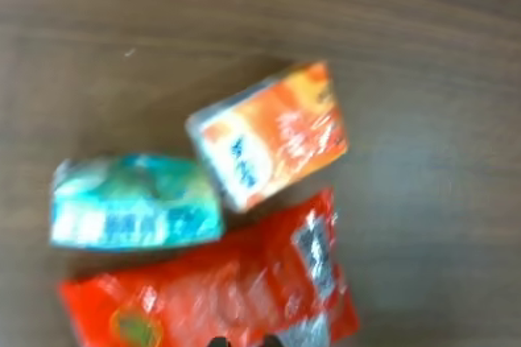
The overall length of the orange pack located at [268, 135] works out to 2.9 inches.
The true length of the teal pack located at [136, 199], not its pixel size, is 2.8 inches.
In camera coordinates, the orange pack located at [268, 135] has a depth of 8.4 inches.
The width across the orange pack located at [268, 135] works out to 2.0 inches.
